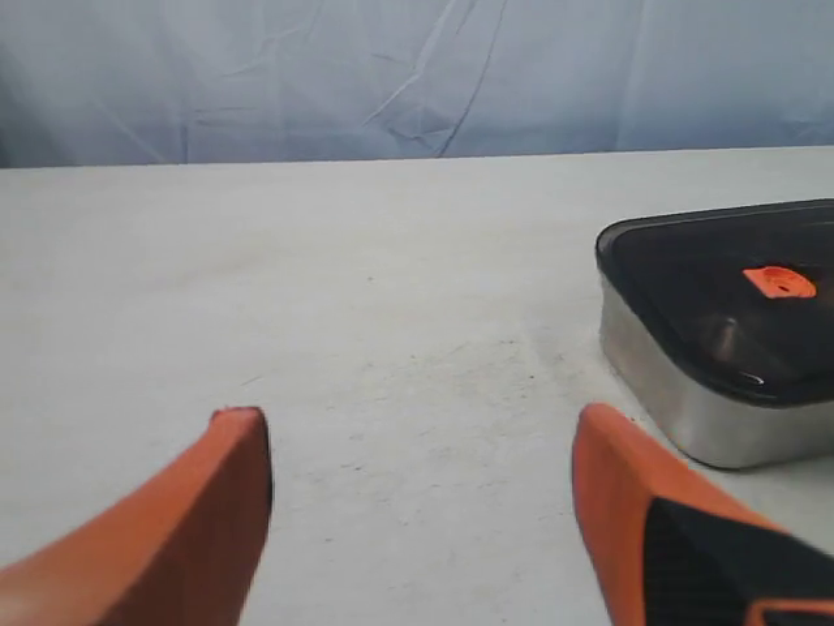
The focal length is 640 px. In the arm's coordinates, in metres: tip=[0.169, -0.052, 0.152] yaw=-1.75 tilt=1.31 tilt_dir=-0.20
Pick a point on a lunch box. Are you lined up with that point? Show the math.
Lunch box: at (678, 410)
Where the gripper would land, going straight down: below the image
Error right in the image ≈ 0.151 m
Error up in the image ≈ 0.159 m
Image right, in the arm's axes = (cos(yaw), sin(yaw)) = (cos(-1.75), sin(-1.75)) = (-0.178, -0.984)
Image up, in the arm's axes = (-sin(yaw), cos(yaw)) = (0.984, -0.178)
Move = error right * image right + error up * image up = 0.151 * (-0.178, -0.984) + 0.159 * (0.984, -0.178) = (0.130, -0.177) m
New position = tip + move = (0.169, -0.052) + (0.130, -0.177) = (0.299, -0.229) m
Distance to move = sqrt(0.130^2 + (-0.177)^2) = 0.220 m
Lined up (within 0.02 m)? 0.220 >= 0.02, so no
